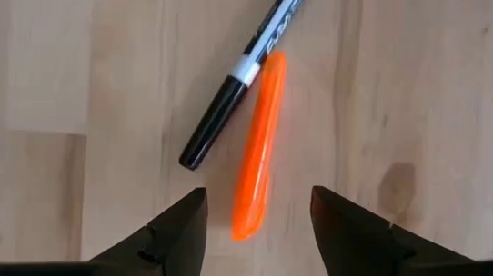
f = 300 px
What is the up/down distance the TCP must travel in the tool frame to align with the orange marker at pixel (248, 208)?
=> Down 18 mm.
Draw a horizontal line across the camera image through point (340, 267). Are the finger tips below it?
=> No.
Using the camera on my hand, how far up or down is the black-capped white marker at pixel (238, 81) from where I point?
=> Up 37 mm.
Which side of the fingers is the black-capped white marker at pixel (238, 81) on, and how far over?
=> Left 9 mm.
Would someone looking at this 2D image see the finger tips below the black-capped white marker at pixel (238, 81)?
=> Yes.
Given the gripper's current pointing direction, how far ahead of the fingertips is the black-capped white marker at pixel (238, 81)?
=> 39 mm.
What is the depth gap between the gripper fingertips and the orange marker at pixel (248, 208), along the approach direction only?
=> 20 mm.
